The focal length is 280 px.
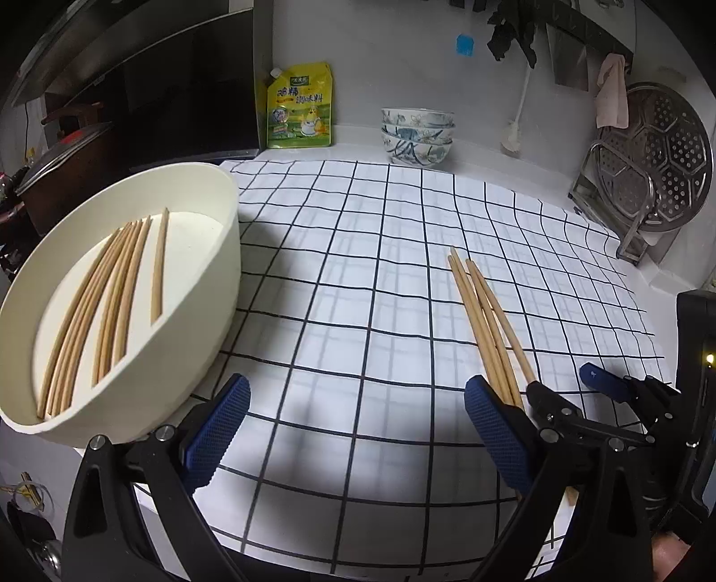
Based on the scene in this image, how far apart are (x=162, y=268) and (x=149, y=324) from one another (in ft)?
0.20

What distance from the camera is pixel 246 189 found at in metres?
0.33

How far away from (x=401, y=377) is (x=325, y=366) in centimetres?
5.1

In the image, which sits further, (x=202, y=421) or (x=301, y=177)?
(x=301, y=177)

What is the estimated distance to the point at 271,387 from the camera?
16.3 centimetres

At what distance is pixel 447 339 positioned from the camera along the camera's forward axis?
0.20 m

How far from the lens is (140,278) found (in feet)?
0.61

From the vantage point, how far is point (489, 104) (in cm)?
37.5

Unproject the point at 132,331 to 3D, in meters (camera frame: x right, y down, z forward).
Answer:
(-0.166, 0.023, 0.151)

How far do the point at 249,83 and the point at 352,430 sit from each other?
516mm

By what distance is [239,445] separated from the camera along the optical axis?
0.13 metres

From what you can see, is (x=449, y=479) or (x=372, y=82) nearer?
(x=449, y=479)

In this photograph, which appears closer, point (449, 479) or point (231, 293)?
point (449, 479)

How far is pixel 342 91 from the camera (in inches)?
15.89

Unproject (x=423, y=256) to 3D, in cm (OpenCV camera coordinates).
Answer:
(6.3, -4.2, 25.6)

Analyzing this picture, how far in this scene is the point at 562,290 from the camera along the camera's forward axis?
244 mm

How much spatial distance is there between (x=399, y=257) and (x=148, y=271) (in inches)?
9.26

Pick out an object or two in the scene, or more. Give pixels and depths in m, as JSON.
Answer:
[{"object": "cream basin", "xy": [223, 278], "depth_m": 0.146}]
